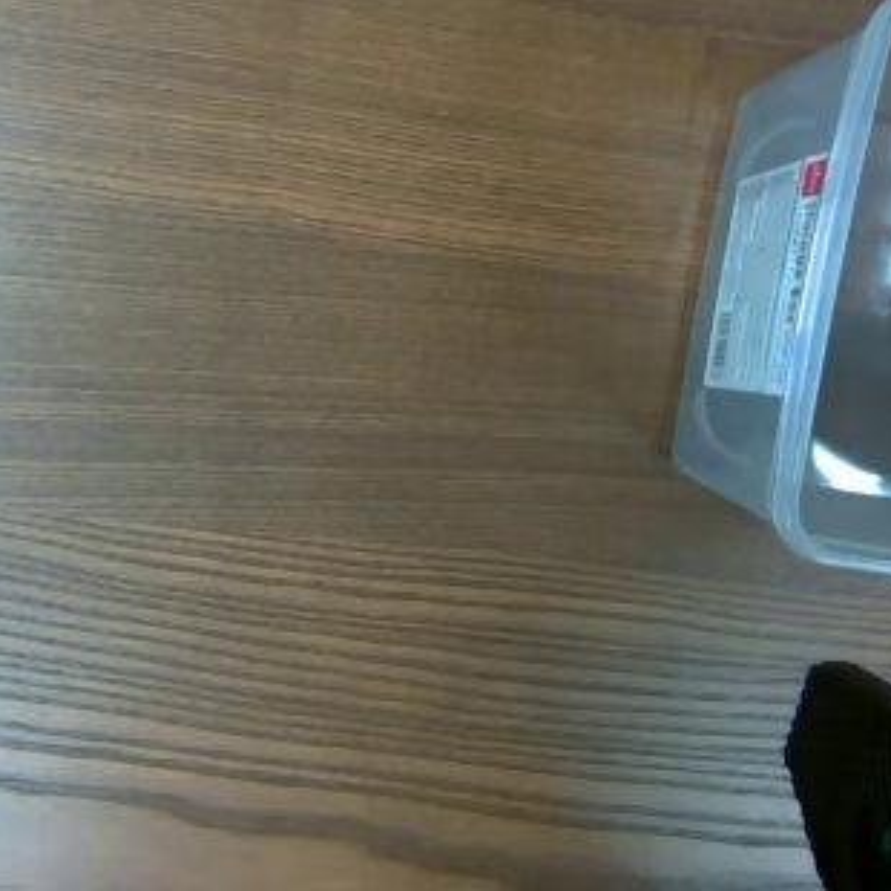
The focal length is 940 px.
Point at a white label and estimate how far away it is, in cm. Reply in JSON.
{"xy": [780, 196], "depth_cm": 33.1}
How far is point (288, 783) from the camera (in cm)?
38.1
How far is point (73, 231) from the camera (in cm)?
35.0
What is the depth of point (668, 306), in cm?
38.4
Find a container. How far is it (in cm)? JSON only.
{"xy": [869, 426], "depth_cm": 40.1}
